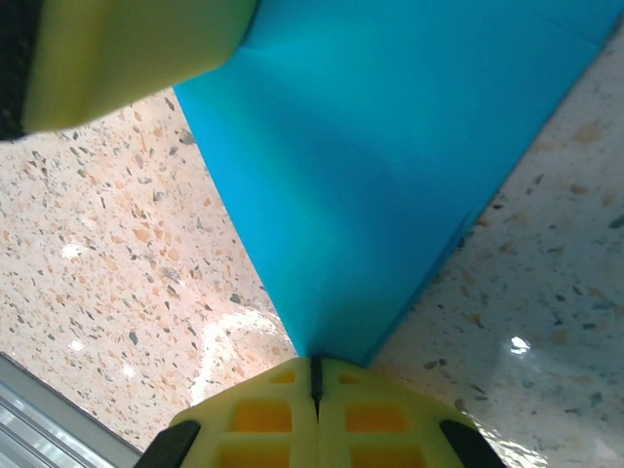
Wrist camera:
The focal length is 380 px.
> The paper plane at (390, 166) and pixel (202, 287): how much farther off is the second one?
3.3 cm
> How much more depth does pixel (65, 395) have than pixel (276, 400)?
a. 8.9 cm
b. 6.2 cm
a
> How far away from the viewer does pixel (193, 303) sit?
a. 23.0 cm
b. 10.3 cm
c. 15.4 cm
b
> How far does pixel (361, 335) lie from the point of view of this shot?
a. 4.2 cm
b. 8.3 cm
b
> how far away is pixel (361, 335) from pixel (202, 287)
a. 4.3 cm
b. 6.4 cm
a
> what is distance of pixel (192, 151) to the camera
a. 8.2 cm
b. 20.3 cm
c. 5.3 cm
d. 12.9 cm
a
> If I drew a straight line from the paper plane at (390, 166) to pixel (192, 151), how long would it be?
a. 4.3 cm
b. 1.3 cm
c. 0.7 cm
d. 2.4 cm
a
